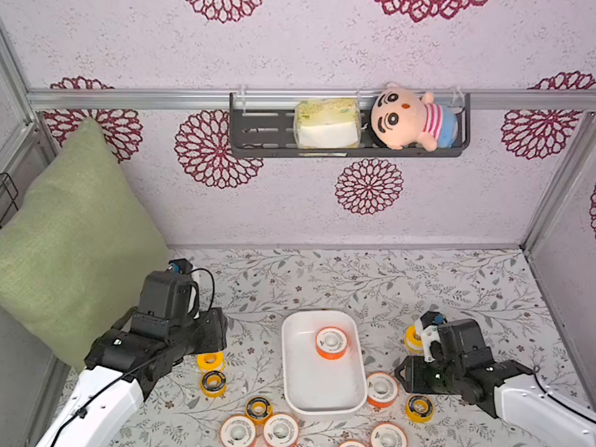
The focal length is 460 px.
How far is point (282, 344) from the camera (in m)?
0.972
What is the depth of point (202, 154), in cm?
108.0
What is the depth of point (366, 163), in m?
1.107
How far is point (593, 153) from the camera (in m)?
1.026
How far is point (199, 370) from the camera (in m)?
1.001
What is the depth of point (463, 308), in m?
1.121
